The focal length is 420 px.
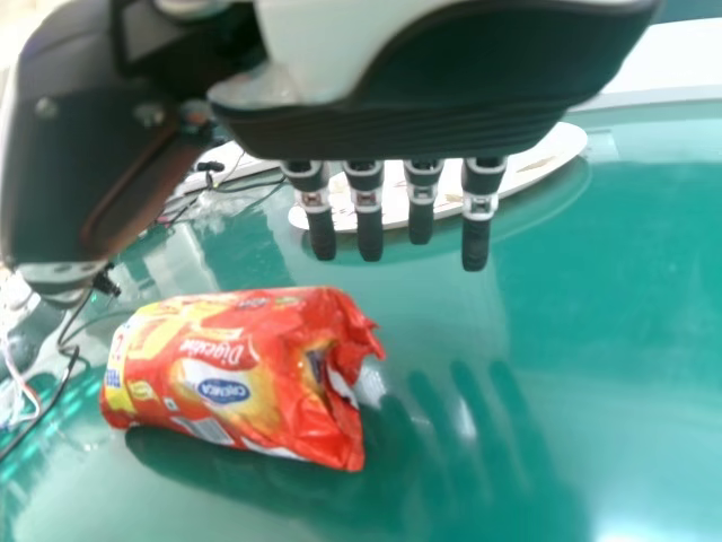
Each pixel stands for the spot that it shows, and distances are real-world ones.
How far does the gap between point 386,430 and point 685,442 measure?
0.107 metres

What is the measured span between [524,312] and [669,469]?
0.331 ft

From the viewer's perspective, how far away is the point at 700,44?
15.39 inches

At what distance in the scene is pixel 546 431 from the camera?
0.442 feet

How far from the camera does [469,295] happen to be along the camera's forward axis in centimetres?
22.1

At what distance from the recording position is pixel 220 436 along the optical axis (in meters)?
0.145

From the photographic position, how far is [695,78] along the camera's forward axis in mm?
391

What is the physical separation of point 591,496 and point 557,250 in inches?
5.92

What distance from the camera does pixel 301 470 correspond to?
151mm

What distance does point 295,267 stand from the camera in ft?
1.057

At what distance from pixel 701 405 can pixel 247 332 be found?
0.520 ft

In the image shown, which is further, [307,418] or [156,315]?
[156,315]

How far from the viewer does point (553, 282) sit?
8.13 inches

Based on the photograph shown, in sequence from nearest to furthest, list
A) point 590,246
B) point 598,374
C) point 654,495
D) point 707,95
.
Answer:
point 654,495 → point 598,374 → point 590,246 → point 707,95

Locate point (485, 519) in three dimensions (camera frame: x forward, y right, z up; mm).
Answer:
(114, 31, -75)

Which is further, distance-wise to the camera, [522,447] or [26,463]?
[26,463]

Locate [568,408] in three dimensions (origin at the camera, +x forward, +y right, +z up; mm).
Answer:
(140, 66, -49)

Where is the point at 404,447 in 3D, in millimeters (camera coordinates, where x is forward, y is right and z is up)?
(148, 7, -65)

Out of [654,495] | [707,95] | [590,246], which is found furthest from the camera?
[707,95]

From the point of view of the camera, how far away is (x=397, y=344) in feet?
0.665

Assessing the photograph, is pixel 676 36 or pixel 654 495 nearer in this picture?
pixel 654 495

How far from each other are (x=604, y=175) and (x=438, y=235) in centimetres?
13.9

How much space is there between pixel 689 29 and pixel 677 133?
22.7 centimetres
